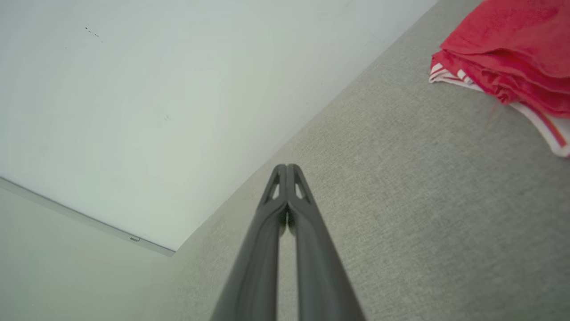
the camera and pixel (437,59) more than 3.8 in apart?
yes

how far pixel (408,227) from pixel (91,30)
~78.1 cm

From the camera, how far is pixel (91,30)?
~52.7 cm

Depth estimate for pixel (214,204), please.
~85.7 cm

